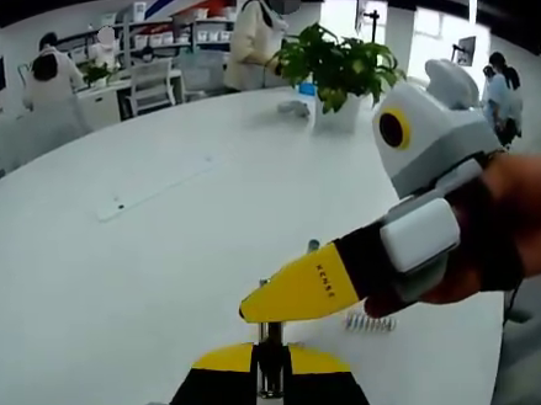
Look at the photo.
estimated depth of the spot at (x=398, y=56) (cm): 433.2
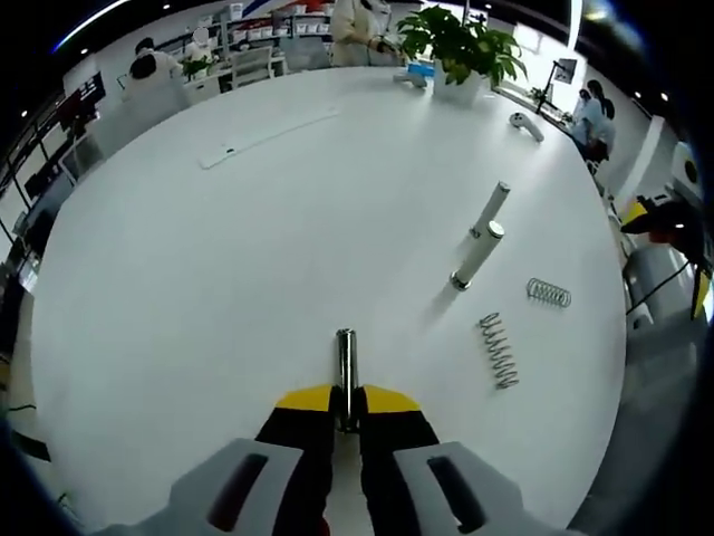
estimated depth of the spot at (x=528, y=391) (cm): 11.7
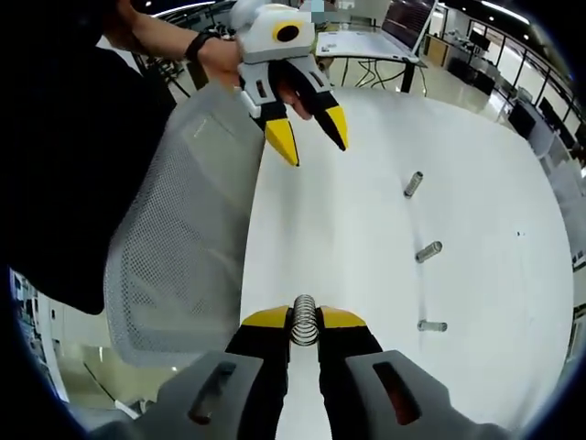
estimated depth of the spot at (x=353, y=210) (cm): 29.0
